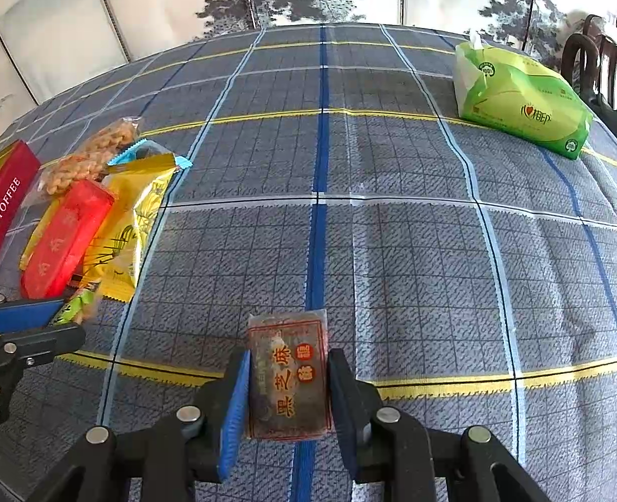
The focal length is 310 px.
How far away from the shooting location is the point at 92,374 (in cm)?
12.9

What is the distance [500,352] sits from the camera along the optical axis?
0.12 metres

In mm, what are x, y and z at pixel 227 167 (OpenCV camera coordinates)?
(-58, -61, 213)

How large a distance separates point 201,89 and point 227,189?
195 mm

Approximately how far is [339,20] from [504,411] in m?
1.08

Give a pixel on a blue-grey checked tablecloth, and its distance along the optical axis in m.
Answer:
(392, 254), 0.159 m

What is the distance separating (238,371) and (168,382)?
0.197 feet

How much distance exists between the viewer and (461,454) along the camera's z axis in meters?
0.06

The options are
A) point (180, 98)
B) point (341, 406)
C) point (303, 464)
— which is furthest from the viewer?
point (180, 98)

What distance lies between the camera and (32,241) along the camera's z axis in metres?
0.18

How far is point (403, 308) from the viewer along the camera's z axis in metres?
0.14

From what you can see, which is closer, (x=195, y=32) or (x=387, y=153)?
(x=387, y=153)

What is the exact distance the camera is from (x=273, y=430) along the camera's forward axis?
0.10 metres

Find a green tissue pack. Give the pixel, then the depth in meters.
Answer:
(517, 97), 0.195 meters

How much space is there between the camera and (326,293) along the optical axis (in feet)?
0.49

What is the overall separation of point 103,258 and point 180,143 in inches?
4.98

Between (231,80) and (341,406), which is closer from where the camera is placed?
(341,406)

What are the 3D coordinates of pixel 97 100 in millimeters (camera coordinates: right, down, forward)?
(-333, -254, 368)

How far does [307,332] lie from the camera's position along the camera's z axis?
0.11 metres

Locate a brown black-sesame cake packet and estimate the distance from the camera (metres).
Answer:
[289, 378], 0.105 metres
